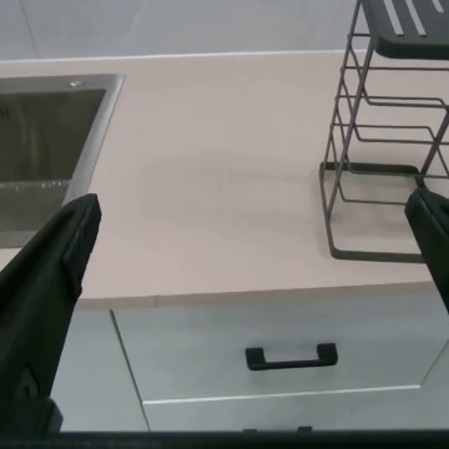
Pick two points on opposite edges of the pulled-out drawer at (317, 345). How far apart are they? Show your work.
True size ≈ 37.1 cm
Endpoints: (127, 356), (447, 338)
Size in pixels = √((447 − 127)² + (356 − 338)²) = 321 px
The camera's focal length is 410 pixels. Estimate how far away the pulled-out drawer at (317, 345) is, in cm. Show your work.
Depth = focal length × true size ÷ size in pixels = 410 × 37.1 ÷ 321 = 47.4 cm
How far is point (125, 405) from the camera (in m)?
0.546
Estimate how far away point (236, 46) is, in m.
0.833
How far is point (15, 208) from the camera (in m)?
0.751
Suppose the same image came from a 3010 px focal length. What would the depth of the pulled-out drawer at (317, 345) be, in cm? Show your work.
Depth = focal length × true size ÷ size in pixels = 3010 × 37.1 ÷ 321 = 347.9 cm
